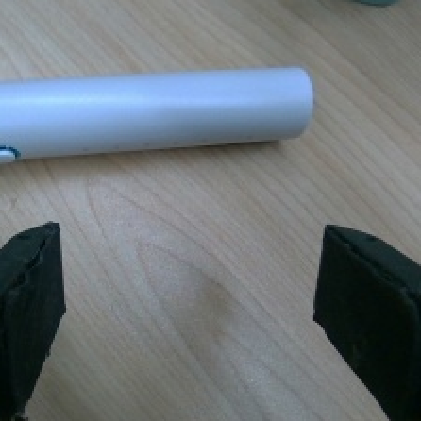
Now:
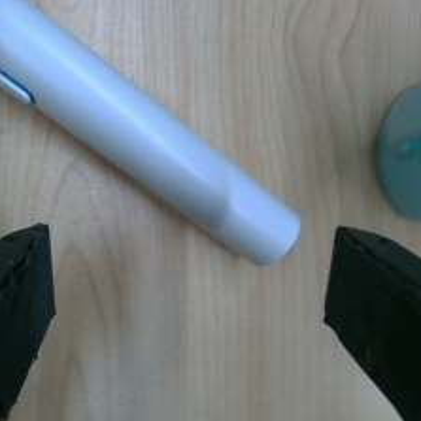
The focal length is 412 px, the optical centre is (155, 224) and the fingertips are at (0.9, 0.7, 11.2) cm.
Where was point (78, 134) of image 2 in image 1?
[72, 150]
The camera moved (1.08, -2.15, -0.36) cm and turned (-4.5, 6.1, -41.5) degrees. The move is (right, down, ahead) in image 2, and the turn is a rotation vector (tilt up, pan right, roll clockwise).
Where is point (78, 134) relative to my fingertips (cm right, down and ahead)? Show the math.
Same point in image 1: (72, 150)
Lens distortion: small
Corrected for the turn = (72, 150) rotated by (4.5, -6.1, 41.5) degrees = (112, 63)
Shift in y = 63 - 134 = -71 px
Pixels from centre = 63 - 224 = -161 px
Depth = (focal length × move down - pixels from centre × move ahead) / shift = (412 × (-2.15) - (-161) × (-0.36)) / (-71) = (-885.8 - 57.96) / (-71) = -943.76 / (-71) = 13.3 cm
Right of the camera = (x - centre x) × depth / focal length = (78 - 155) × 13.3 / 412 = -2.5 cm
Down from the camera = (y - centre y) × depth / focal length = (134 - 224) × 13.3 / 412 = -2.9 cm
Offset = (right, down, depth) - fingertips = (-2.5, -2.9, 13.3) - (0.9, 0.7, 11.2) = (-3.4, -3.6, 2.1) cm
Would closing now pinch that exact spot? no
